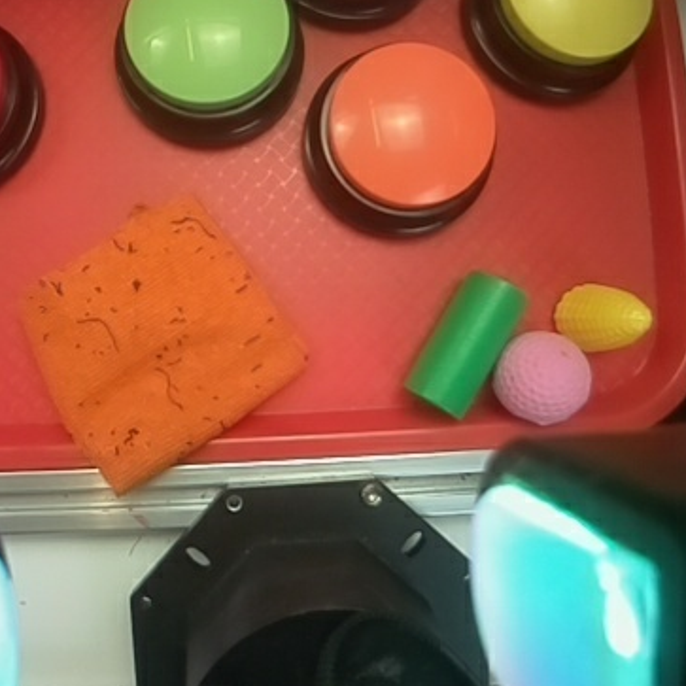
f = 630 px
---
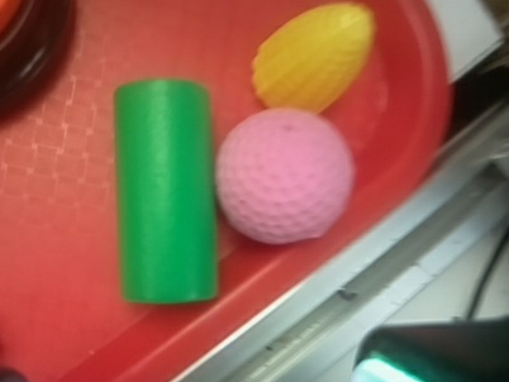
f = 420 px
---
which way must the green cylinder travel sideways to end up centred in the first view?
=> left
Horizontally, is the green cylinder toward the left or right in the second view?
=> left
